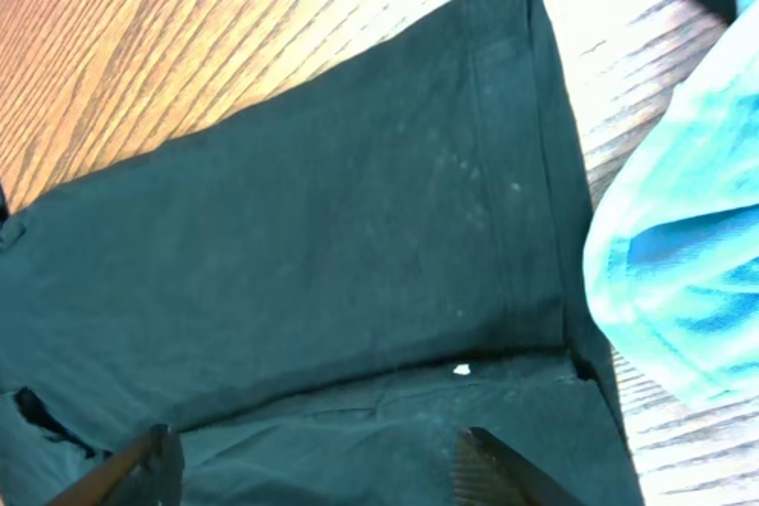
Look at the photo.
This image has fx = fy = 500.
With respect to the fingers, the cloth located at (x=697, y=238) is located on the right.
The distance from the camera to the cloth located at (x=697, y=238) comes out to 6 inches.
